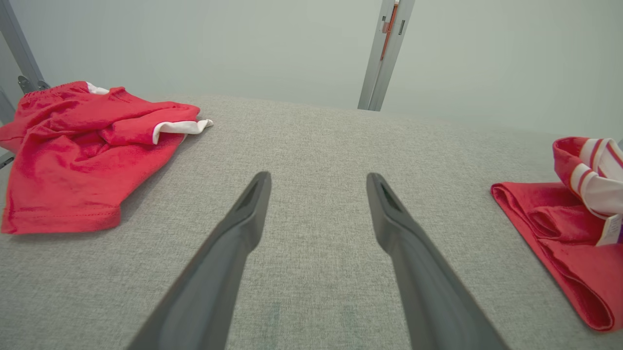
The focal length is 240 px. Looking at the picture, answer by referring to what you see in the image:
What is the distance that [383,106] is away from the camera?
0.745 metres

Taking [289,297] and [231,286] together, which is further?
[289,297]

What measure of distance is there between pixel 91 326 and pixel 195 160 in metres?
0.160

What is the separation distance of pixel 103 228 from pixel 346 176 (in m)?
0.219

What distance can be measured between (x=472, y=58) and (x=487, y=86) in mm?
110

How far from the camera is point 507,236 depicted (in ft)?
0.716

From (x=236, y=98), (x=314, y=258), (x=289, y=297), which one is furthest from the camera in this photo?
(x=236, y=98)

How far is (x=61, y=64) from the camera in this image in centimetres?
66.1

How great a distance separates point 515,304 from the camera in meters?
0.172

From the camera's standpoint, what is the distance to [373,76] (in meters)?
0.691

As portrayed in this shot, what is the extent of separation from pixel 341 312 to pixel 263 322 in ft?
0.171

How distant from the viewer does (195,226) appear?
19.4cm

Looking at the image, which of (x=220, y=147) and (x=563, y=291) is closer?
(x=563, y=291)

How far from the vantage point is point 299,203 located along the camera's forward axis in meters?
0.222

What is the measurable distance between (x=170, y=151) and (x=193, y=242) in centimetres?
11.4

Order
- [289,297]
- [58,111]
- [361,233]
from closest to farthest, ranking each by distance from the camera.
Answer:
[289,297] → [361,233] → [58,111]

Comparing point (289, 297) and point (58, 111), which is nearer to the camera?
point (289, 297)

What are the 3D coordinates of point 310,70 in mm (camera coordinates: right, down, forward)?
(-1, -278, 681)

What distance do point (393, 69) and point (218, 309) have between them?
745mm

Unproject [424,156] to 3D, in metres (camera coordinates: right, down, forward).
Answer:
(0.148, -0.014, 0.309)

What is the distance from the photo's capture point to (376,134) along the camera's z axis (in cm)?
34.7

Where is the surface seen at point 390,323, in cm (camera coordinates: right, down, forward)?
(5.3, 10.5, 15.6)

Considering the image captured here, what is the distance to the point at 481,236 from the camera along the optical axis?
214 mm
